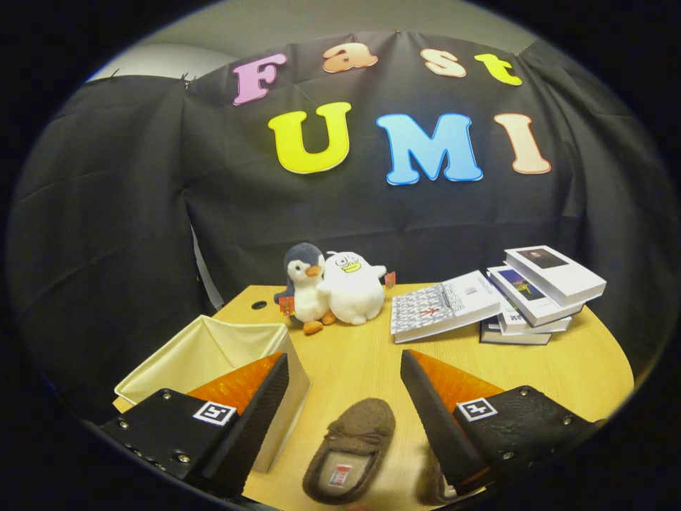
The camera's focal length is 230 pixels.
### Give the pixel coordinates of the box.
[217, 348]

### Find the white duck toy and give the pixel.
[352, 287]

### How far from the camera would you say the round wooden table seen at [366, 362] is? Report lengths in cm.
Around 43.5 cm.

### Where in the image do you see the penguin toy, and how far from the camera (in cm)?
[305, 286], 55.5 cm

